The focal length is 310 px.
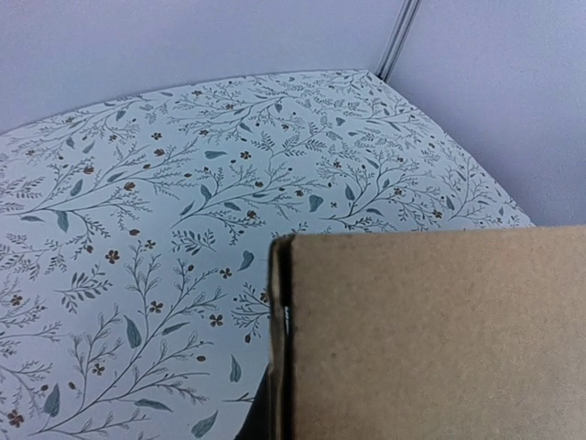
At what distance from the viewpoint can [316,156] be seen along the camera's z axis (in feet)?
1.592

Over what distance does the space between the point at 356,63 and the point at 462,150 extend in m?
0.361

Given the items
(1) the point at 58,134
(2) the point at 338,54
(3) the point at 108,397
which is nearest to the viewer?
(3) the point at 108,397

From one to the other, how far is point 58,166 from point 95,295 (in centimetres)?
22.0

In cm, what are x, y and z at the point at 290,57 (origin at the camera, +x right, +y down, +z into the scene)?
(0.1, -35.3, 63.8)

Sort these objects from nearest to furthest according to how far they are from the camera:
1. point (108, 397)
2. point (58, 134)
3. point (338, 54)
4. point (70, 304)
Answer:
point (108, 397) < point (70, 304) < point (58, 134) < point (338, 54)

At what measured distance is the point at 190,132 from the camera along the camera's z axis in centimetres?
45.9

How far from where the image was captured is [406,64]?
29.79 inches

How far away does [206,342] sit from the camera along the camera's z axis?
10.82 inches

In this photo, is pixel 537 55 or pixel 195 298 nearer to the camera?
pixel 195 298

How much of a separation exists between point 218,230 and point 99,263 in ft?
0.472

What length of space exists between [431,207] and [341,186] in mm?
158

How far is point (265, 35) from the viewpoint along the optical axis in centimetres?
56.1

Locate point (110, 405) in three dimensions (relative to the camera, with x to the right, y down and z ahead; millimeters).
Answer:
(-161, 170, 212)

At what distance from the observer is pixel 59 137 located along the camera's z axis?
15.49 inches

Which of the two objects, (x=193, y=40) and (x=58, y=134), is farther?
(x=193, y=40)

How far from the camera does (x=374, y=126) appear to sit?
0.588 m

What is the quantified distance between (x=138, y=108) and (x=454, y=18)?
72.9 cm

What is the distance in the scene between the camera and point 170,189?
1.248ft

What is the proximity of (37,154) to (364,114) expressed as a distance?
60.7cm

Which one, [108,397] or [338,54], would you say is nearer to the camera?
[108,397]

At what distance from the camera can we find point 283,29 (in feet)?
1.870

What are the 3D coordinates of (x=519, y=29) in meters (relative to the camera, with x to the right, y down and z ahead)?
(0.491, -0.397, 0.461)
